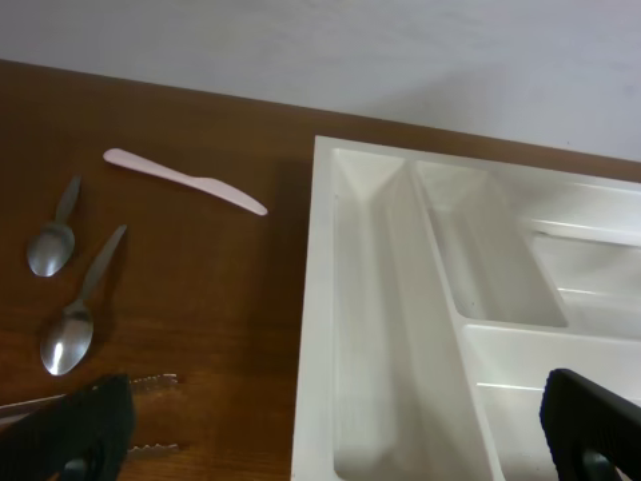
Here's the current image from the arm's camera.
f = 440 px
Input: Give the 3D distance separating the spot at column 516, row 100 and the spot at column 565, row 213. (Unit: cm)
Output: 21.2
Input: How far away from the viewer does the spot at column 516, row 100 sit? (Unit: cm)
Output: 58.0
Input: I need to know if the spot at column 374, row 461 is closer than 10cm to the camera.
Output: No.
